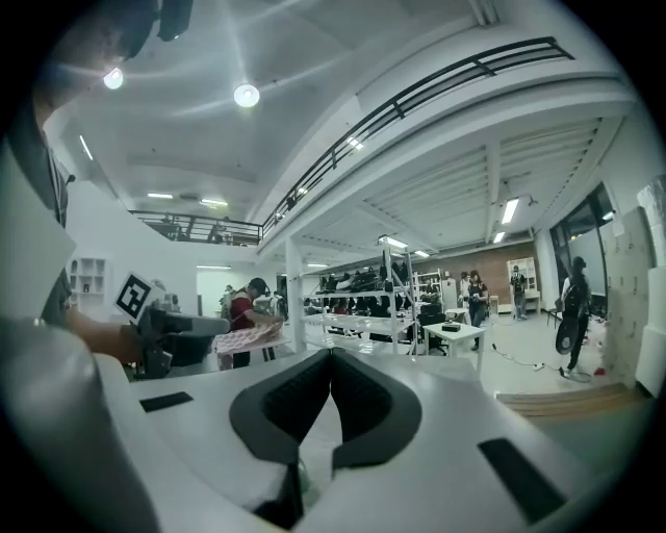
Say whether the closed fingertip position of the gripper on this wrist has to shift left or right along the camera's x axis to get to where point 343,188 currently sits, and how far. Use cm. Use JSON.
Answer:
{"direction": "right", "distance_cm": 15.0}

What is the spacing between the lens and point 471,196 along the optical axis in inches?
82.54

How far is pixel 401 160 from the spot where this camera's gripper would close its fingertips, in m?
1.834

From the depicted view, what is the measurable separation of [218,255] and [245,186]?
293.8cm

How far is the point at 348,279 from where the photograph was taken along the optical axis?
215.9 centimetres

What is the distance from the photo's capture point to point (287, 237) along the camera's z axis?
126.31 inches

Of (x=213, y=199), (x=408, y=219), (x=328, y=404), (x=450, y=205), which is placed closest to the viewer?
(x=328, y=404)

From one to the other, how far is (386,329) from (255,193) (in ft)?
22.023

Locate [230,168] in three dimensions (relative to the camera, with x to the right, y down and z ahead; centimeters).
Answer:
(-338.1, -341.3, 409.2)

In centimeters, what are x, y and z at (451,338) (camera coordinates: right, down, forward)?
(149.2, 85.2, 162.7)

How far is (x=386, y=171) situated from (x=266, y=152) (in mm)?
4140

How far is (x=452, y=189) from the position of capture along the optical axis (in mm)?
2032

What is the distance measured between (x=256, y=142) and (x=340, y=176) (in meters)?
3.491

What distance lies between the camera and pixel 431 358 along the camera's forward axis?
797 millimetres

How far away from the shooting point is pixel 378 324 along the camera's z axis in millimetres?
1886

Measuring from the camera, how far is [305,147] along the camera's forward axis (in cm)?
362.3

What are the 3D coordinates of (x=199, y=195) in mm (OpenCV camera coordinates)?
(-5454, -3116, 4890)

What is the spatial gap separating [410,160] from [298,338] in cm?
330.4

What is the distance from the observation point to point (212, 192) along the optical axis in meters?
4.989

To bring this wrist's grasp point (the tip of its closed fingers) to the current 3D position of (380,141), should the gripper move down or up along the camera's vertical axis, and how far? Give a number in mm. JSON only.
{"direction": "up", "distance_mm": 1467}

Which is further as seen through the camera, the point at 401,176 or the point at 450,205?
the point at 450,205

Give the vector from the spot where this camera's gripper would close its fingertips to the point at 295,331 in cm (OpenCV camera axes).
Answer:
(-74.6, 113.6, 285.3)

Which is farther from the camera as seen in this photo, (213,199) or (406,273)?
(213,199)

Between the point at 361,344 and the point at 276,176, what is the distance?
5.352m

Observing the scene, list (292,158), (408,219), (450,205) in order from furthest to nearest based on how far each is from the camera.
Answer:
(292,158) → (408,219) → (450,205)

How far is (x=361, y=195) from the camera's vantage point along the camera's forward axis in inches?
73.44

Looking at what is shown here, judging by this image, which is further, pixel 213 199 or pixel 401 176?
pixel 213 199
